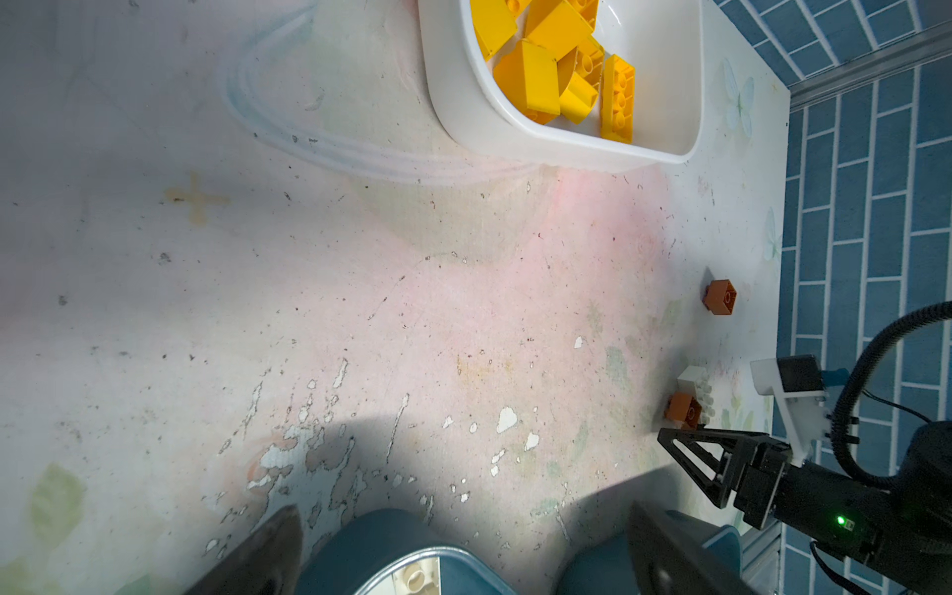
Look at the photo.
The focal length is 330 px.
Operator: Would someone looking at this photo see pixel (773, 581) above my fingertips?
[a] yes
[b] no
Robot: [b]
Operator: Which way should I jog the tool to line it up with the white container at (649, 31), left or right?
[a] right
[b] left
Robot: [a]
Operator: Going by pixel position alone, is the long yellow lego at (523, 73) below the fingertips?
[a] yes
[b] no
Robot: [b]
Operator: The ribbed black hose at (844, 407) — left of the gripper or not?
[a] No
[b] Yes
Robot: [a]
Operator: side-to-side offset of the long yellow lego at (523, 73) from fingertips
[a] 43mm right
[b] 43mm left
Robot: [a]
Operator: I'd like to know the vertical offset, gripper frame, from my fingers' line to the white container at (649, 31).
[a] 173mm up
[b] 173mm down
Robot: [a]
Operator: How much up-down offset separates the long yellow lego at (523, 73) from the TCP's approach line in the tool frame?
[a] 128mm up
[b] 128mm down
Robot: [a]
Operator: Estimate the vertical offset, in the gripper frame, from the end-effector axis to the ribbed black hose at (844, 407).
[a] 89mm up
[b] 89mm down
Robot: [b]
